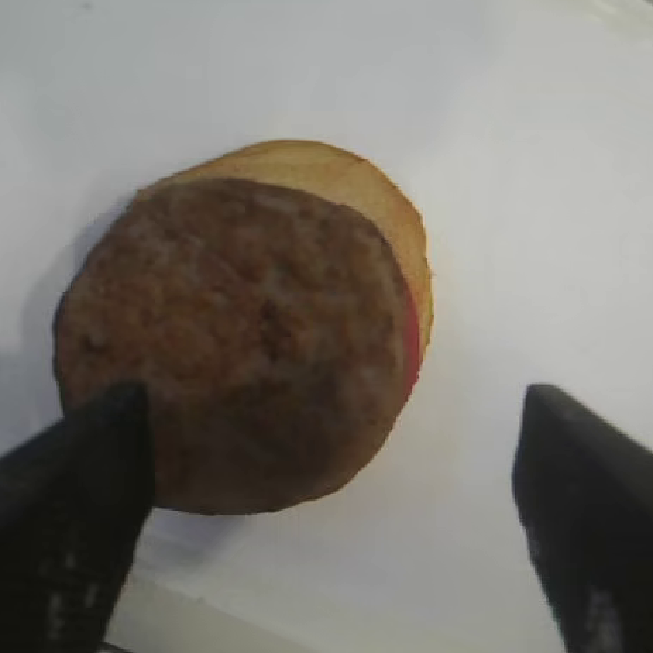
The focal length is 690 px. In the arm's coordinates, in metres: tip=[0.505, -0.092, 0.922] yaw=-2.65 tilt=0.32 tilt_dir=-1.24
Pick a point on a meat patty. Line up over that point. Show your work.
Meat patty: at (237, 343)
Going straight down, the gripper lands at: (325, 380)
Error right in the image ≈ -0.022 m
Error up in the image ≈ 0.010 m
Image right, in the arm's axes = (cos(yaw), sin(yaw)) = (cos(-2.65), sin(-2.65)) = (-0.882, -0.472)
Image up, in the arm's axes = (-sin(yaw), cos(yaw)) = (0.472, -0.882)
Move = error right × image right + error up × image up = -0.022 × (-0.882, -0.472) + 0.010 × (0.472, -0.882) = (0.024, 0.002) m
Goal = tip + move = (0.505, -0.092) + (0.024, 0.002) = (0.529, -0.090) m
Distance to move = √(0.024² + 0.002²) = 0.024 m
Lined up before the move (within 0.02 m)? 0.024 ≥ 0.02, so no
